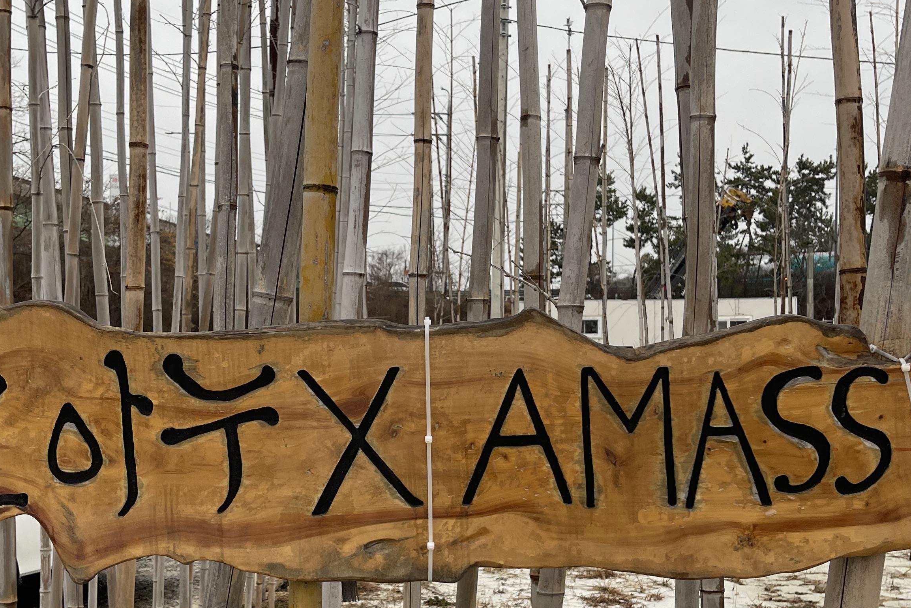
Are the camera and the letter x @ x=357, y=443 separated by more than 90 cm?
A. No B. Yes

B. Yes

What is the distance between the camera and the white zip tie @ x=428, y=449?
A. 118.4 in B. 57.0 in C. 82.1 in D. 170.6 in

B. 57.0 in

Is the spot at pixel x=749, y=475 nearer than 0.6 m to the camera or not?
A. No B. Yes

A. No

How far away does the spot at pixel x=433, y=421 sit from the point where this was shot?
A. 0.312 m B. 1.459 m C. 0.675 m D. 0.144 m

B. 1.459 m

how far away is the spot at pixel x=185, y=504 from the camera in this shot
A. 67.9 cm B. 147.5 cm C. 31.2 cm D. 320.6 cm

B. 147.5 cm

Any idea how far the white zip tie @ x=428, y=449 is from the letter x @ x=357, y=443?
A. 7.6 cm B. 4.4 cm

A. 7.6 cm

